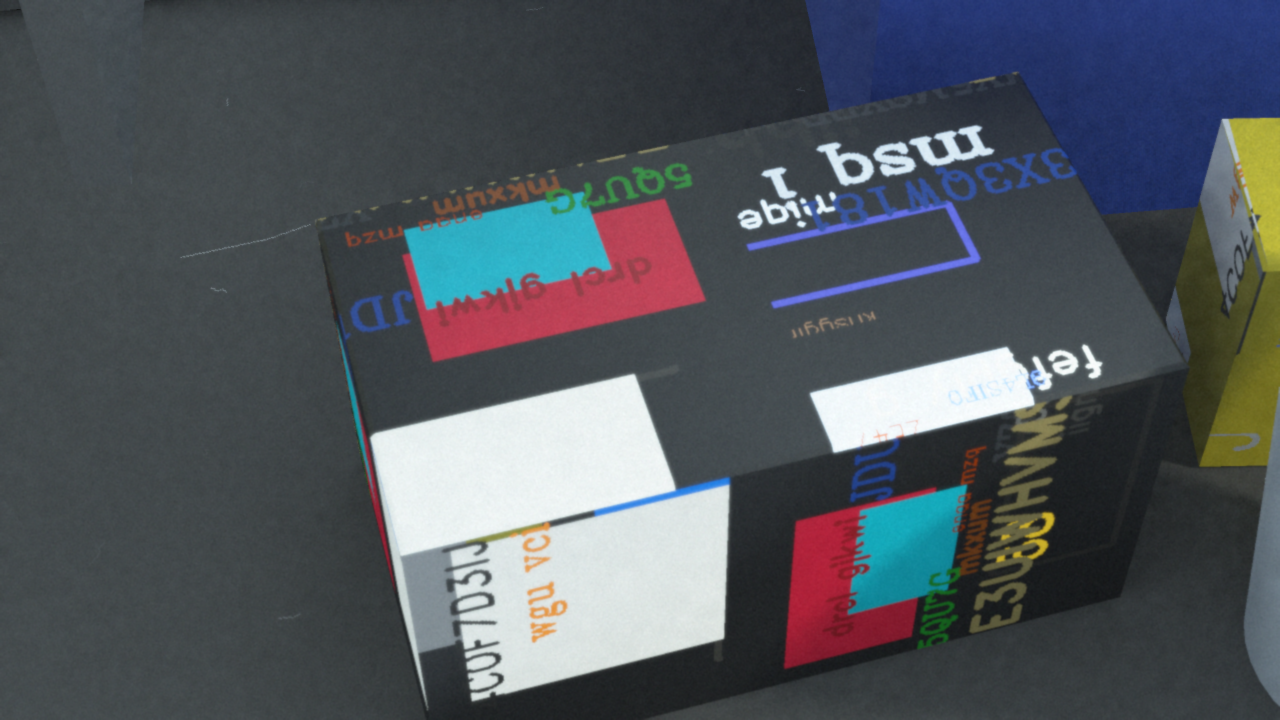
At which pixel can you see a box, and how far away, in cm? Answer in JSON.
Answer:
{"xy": [748, 405], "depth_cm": 32.7}

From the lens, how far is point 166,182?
0.453 meters

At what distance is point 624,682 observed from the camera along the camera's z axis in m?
0.357

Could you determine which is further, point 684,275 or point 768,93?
point 768,93

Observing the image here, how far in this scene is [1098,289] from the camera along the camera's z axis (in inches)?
13.43

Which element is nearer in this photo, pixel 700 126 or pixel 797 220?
pixel 797 220

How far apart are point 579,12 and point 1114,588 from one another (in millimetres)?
189

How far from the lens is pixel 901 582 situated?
0.357 meters

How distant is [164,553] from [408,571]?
95mm

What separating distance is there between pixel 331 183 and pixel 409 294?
0.384 feet

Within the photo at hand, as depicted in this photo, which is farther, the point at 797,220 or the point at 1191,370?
the point at 1191,370

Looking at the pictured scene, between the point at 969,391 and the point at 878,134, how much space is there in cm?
5.7

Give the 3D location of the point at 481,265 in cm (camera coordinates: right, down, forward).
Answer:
(-2.6, -1.5, 34.6)

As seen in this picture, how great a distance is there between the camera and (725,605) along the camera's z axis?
1.139 feet

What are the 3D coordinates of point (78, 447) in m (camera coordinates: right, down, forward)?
(-0.109, 0.017, 0.408)

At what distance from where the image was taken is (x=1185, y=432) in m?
0.408

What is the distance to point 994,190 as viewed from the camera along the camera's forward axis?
1.166 ft

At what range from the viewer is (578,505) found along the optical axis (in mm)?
315
